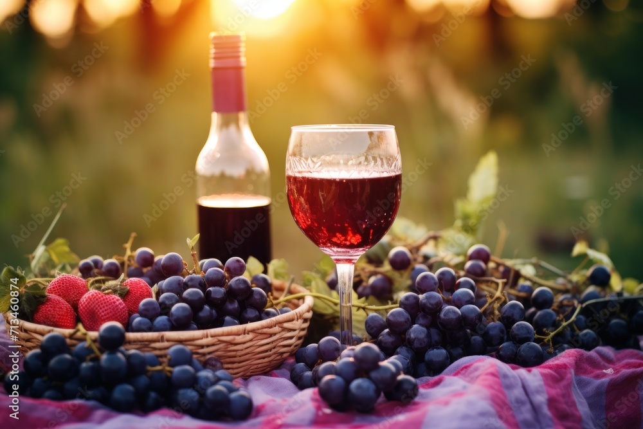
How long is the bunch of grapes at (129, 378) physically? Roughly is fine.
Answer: 185 mm, roughly.
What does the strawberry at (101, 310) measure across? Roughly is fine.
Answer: Best guess: 40 mm.
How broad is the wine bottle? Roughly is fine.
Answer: 76 mm
